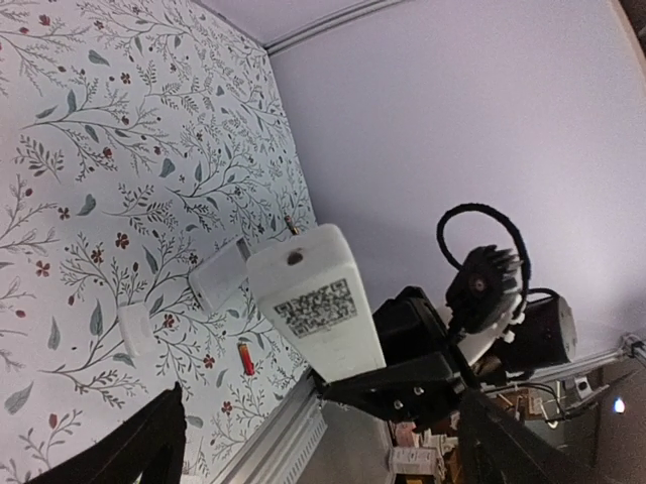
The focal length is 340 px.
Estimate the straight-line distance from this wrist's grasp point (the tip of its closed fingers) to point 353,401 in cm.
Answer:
12.3

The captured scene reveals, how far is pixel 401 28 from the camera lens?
0.734 meters

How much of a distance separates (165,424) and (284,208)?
590 millimetres

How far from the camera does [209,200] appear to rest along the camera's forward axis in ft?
1.476

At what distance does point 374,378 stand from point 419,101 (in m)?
0.717

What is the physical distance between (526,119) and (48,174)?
0.861m

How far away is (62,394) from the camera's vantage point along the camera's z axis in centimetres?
19.6

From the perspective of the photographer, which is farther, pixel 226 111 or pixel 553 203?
pixel 553 203

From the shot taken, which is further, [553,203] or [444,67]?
[444,67]

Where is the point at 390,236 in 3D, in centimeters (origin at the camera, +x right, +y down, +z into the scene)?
(16.5, -0.4, 80.9)

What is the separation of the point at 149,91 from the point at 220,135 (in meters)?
0.150

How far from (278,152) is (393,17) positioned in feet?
1.533

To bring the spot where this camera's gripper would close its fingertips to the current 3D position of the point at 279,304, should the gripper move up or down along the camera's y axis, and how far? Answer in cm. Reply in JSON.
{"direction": "up", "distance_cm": 3.1}

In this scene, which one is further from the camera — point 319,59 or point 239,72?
point 319,59

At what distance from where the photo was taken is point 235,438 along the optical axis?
36.4cm

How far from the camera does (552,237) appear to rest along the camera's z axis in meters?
0.682

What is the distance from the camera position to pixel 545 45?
2.031ft

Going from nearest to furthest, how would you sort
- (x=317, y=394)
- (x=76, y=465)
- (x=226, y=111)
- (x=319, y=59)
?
1. (x=76, y=465)
2. (x=226, y=111)
3. (x=317, y=394)
4. (x=319, y=59)

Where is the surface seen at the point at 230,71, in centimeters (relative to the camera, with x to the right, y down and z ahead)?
(-17.0, -31.6, 58.5)

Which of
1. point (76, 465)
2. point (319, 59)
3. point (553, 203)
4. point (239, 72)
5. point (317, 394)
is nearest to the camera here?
point (76, 465)

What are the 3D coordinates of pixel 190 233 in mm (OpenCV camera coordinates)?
(-158, -5, 398)

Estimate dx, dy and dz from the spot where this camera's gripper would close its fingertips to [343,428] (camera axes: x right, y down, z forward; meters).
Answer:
(0.048, 0.343, 0.548)

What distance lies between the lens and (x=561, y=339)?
20.6 centimetres

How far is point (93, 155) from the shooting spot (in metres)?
0.283

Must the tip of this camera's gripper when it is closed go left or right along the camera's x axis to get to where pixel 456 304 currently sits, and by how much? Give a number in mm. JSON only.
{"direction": "right", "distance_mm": 87}

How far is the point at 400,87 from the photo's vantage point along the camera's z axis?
2.482 feet

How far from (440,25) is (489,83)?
18.8cm
